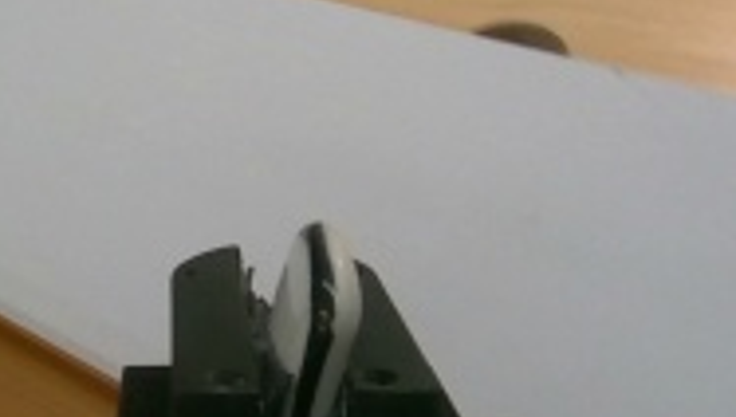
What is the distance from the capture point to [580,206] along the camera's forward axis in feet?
1.11

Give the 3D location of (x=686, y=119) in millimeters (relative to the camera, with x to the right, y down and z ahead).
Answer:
(119, -33, 363)

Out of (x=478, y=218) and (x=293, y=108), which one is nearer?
(x=478, y=218)

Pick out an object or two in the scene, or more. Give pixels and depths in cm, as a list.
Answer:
- white spoon (312,391): 8.1 cm

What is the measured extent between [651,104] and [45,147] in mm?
257

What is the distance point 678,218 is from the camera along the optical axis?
1.089 ft

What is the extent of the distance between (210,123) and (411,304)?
5.15 inches

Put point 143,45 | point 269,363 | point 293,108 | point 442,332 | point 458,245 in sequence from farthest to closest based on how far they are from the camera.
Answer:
point 143,45 → point 293,108 → point 458,245 → point 442,332 → point 269,363

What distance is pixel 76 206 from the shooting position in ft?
1.16

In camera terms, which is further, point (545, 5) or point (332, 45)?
point (545, 5)

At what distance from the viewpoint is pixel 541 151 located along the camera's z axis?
35.7 cm

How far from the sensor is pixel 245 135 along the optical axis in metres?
0.37

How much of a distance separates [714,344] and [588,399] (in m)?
0.04

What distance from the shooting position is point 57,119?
15.37 inches

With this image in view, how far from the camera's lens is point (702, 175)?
344 mm

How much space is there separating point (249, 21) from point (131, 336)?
0.19 m

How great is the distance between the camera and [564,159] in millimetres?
354

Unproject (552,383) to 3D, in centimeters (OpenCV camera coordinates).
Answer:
(5.8, 5.7, 29.0)
